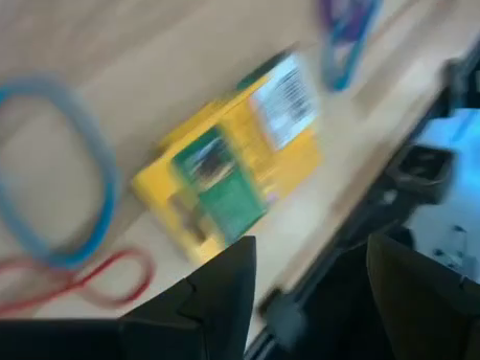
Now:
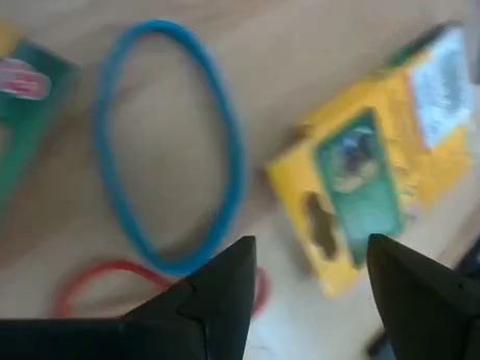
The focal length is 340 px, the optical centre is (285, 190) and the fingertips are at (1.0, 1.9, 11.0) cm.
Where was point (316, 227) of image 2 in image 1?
[186, 219]
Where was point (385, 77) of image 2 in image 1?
[230, 100]
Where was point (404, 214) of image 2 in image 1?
[266, 200]
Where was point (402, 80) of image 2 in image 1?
[246, 100]
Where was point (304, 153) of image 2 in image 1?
[163, 165]
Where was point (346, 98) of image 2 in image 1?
[196, 120]
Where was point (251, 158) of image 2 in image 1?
[121, 173]
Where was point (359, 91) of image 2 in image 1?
[205, 113]
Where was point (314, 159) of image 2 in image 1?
[173, 169]
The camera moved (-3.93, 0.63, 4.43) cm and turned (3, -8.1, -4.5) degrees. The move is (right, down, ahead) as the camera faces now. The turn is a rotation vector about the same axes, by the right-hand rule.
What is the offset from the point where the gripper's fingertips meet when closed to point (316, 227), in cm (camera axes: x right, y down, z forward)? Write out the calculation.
In image 1: (186, 219)
Lens distortion: small
Corrected for the turn = (186, 219) rotated by (-3, 8.1, 4.5) degrees = (233, 230)
Shift in x = 233 − 316 = -83 px
Pixels from centre = 233 − 285 = -52 px
Depth = (focal length × move right − pixels from centre × move ahead) ÷ shift = (340 × (-3.93) − (-52) × 4.43) ÷ (-83) = (-1336.2 − (-230.36)) ÷ (-83) = -1105.84 ÷ (-83) = 13.3 cm
Right of the camera = (x − centre x) × depth ÷ focal length = (316 − 285) × 13.3 ÷ 340 = 1.2 cm
Down from the camera = (y − centre y) × depth ÷ focal length = (227 − 190) × 13.3 ÷ 340 = 1.4 cm
From the fingertips = (right, down, depth) − fingertips = (1.2, 1.4, 13.3) − (1.0, 1.9, 11.0) = (0.2, -0.5, 2.3) cm
Between the fingers? no
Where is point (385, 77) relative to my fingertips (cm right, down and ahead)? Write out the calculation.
In image 1: (230, 100)
Lens distortion: small
Corrected for the turn = (230, 100) rotated by (-3, 8.1, 4.5) degrees = (285, 118)
Shift in x = 285 − 385 = -100 px
Pixels from centre = 285 − 285 = 0 px
Depth = (focal length × move right − pixels from centre × move ahead) ÷ shift = (340 × (-3.93) − 0 × 4.43) ÷ (-100) = (-1336.2 − 0) ÷ (-100) = -1336.2 ÷ (-100) = 13.4 cm
Right of the camera = (x − centre x) × depth ÷ focal length = (385 − 285) × 13.4 ÷ 340 = 3.9 cm
Down from the camera = (y − centre y) × depth ÷ focal length = (77 − 190) × 13.4 ÷ 340 = -4.5 cm
From the fingertips = (right, down, depth) − fingertips = (3.9, -4.5, 13.4) − (1.0, 1.9, 11.0) = (2.9, -6.4, 2.4) cm
Between the fingers? no
